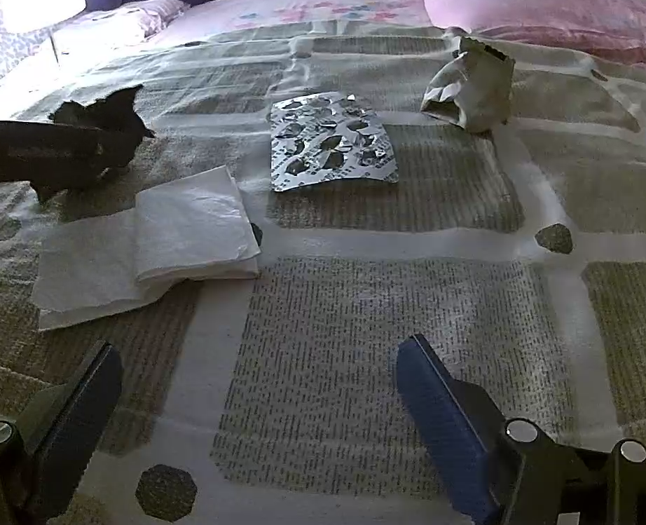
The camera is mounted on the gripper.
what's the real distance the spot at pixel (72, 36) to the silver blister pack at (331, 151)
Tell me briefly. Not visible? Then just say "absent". roughly 1.202 m
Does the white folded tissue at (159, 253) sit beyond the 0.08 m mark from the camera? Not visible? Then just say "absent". Yes.
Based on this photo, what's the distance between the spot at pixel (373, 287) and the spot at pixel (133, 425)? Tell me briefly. ~0.089 m
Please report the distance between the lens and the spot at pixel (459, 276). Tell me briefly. The camera is 0.147 m from the spot at pixel (459, 276).
